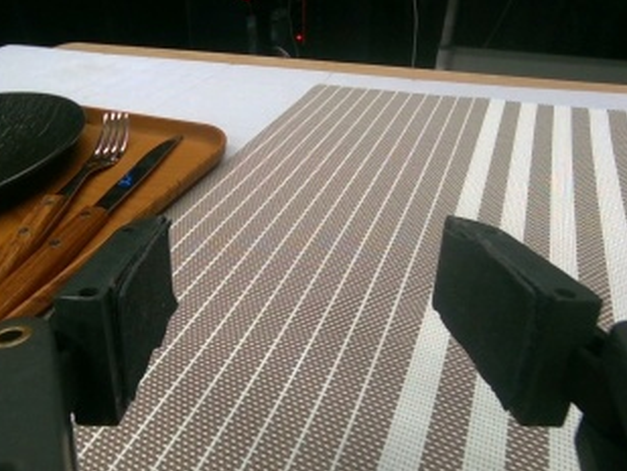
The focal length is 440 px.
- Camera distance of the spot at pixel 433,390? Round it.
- Approx. 16 centimeters
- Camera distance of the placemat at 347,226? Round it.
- Approx. 24 centimeters
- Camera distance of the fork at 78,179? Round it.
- Approx. 27 centimeters
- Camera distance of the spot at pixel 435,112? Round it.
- Approx. 35 centimeters
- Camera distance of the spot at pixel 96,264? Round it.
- Approx. 7 centimeters
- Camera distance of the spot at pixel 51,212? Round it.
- Approx. 23 centimeters
